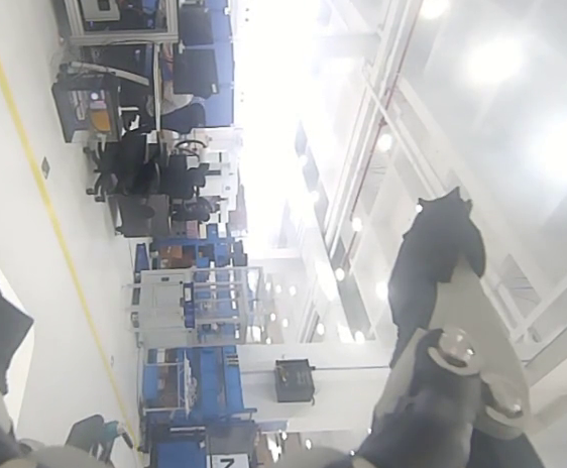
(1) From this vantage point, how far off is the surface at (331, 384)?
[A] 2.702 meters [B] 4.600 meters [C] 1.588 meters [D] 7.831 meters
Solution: D
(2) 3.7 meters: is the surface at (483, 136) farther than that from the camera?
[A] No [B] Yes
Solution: B
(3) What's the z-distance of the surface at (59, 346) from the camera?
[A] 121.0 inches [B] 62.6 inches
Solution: A
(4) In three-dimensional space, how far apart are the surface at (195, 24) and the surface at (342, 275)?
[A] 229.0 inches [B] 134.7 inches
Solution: A
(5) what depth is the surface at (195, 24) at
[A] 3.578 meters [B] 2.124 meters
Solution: A
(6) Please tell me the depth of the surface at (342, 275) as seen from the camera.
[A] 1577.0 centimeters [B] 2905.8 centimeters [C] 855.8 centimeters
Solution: C
